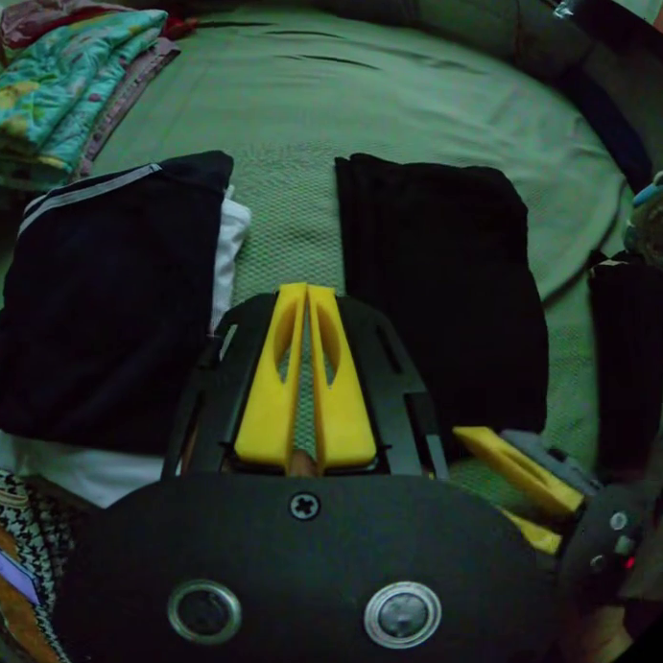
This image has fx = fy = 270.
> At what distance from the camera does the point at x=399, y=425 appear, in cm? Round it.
7 centimeters
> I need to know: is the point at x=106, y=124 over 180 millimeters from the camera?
yes
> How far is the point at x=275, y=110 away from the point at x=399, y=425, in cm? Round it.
46 centimeters
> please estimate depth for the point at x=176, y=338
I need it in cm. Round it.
20 centimeters
